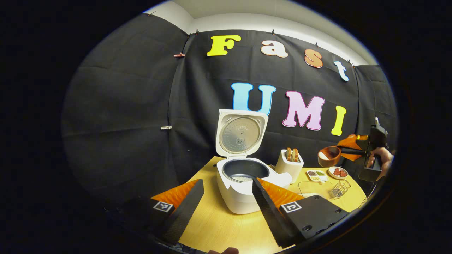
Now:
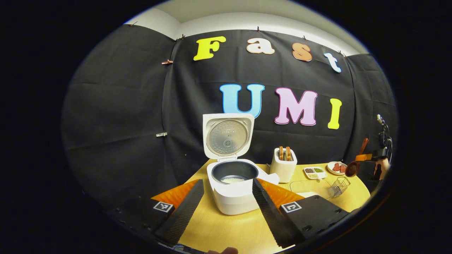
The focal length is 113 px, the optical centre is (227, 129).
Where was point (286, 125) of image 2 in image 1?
[293, 128]
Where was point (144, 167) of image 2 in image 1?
[145, 160]
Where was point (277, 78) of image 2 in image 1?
[288, 81]
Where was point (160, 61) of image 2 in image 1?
[172, 54]
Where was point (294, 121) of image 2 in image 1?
[301, 125]
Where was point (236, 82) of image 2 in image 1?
[248, 81]
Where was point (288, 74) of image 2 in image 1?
[299, 78]
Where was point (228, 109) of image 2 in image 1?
[238, 107]
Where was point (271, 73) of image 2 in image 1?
[283, 76]
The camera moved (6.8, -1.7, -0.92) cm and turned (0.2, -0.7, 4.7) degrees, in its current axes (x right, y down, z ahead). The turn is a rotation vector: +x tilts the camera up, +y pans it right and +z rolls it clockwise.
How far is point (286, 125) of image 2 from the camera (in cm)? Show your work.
Same point in image 1: (293, 128)
Lens distortion: too large to triangulate
Estimated depth ≈ 75.2 cm
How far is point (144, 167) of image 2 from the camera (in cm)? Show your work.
Same point in image 1: (145, 160)
Lens distortion: too large to triangulate
Estimated depth ≈ 65.7 cm
